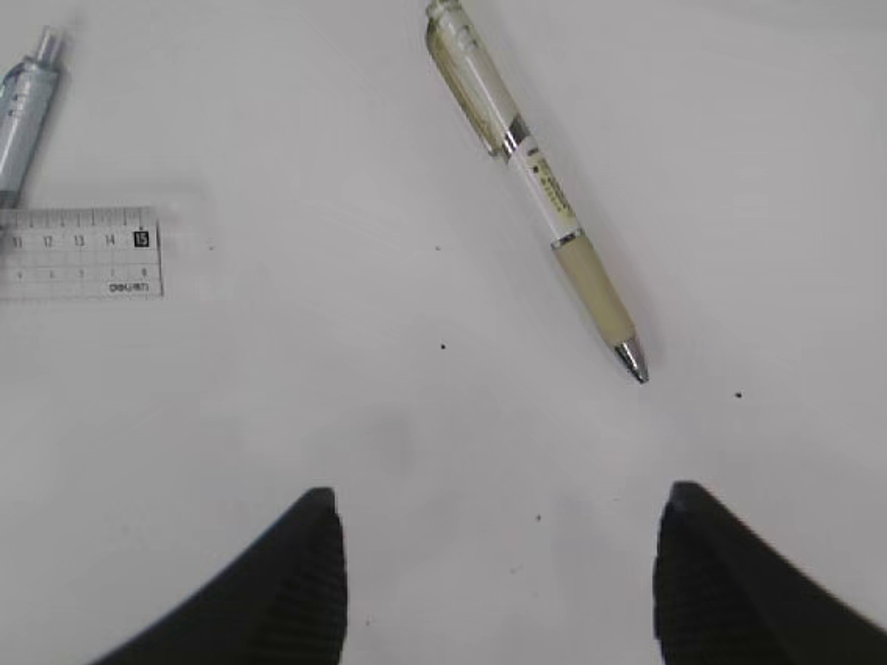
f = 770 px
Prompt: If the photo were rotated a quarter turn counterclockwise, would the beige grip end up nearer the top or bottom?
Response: top

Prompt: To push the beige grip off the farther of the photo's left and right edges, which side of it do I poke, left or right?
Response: right

